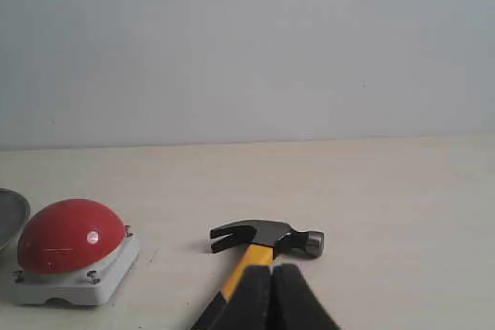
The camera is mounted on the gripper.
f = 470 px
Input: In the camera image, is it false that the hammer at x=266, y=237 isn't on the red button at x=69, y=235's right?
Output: yes
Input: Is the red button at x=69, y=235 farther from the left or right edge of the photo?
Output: right
